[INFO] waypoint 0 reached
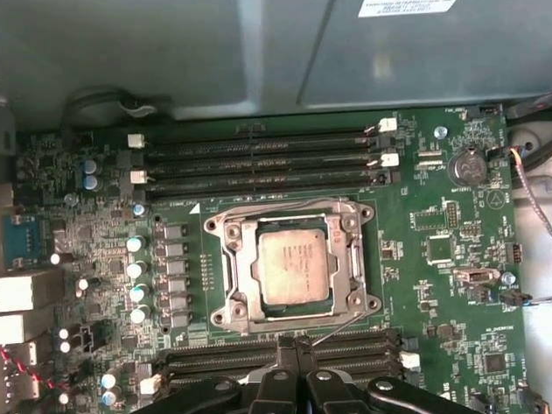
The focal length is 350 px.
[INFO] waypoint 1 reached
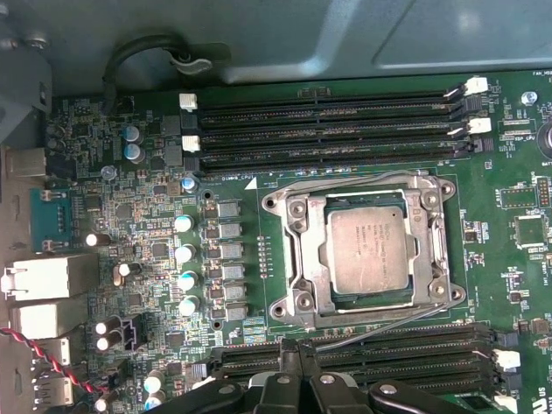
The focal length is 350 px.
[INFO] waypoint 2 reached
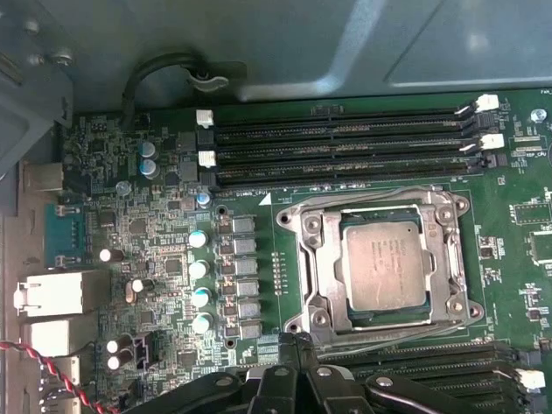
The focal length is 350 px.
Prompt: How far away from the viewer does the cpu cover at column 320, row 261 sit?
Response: ~170mm.

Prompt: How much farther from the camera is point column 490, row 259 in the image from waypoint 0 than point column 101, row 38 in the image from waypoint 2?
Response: 89mm.

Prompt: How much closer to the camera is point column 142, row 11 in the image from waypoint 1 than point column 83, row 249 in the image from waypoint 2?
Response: 47mm.

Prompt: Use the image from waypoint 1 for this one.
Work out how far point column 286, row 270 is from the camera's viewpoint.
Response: ~175mm.

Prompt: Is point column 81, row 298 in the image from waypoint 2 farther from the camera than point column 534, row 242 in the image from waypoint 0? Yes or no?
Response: No.

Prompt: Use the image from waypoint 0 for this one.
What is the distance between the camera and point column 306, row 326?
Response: ~206mm.

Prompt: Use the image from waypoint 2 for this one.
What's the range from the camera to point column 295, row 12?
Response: ~126mm.

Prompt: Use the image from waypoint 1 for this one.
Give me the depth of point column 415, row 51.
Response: ~165mm.

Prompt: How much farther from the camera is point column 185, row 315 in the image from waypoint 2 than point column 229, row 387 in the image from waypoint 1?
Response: 69mm.

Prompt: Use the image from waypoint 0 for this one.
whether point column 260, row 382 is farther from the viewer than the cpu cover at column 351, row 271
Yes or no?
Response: No.

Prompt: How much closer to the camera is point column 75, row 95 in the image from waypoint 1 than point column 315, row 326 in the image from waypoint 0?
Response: 28mm.

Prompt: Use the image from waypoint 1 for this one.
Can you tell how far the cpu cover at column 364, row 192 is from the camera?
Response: ~175mm.

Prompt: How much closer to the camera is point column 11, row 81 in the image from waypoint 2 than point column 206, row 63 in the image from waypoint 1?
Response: 50mm.

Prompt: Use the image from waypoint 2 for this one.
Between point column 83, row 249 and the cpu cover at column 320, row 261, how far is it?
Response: ~118mm.

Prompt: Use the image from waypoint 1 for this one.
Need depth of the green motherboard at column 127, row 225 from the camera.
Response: ~175mm.

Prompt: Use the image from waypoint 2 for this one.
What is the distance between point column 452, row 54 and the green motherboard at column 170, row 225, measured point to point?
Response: ~156mm.

